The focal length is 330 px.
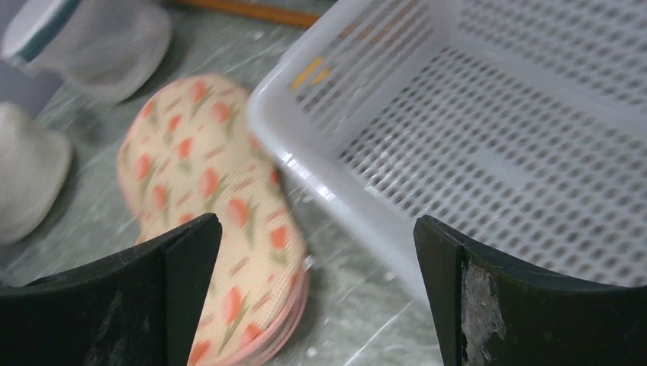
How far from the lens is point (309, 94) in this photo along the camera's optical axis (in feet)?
0.98

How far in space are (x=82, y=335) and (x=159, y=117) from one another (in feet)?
1.16

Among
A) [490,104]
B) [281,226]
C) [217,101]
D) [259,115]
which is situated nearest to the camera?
[259,115]

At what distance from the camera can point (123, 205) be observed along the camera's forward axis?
413 millimetres

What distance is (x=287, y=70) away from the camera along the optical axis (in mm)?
275

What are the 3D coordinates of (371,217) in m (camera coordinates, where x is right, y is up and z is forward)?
(0.027, -0.023, 0.214)

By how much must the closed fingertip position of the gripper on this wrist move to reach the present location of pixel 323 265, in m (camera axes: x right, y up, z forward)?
(0.000, -0.061, 0.163)

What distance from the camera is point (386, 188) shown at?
322mm

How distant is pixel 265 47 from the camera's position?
444mm

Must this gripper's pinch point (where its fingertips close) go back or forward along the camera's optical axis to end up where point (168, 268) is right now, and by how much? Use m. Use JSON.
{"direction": "back", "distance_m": 0.047}

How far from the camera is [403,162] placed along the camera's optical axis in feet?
1.07

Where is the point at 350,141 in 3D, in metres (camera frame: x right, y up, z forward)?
(0.022, 0.042, 0.352)

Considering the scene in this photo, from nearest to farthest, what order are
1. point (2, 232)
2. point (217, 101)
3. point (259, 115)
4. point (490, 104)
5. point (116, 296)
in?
point (116, 296)
point (259, 115)
point (490, 104)
point (217, 101)
point (2, 232)

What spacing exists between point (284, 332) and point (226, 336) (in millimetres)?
49

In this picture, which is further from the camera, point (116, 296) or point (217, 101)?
point (217, 101)

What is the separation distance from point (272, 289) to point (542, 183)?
244mm

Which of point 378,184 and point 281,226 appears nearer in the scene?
point 281,226

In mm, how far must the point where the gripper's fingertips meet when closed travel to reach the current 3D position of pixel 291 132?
166

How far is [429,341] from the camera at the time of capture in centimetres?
26.4

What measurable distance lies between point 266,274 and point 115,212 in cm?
26.0

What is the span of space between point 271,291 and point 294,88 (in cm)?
17.0

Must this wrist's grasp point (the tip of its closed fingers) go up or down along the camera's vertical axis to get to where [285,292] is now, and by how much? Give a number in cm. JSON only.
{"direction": "down", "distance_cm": 6.9}

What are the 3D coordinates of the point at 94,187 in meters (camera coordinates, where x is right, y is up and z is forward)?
(-0.315, -0.008, 0.440)

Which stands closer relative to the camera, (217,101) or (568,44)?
(568,44)

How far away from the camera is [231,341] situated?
0.854ft

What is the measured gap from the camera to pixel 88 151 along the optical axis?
1.540ft

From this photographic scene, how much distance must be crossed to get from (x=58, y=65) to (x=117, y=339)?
1.491ft
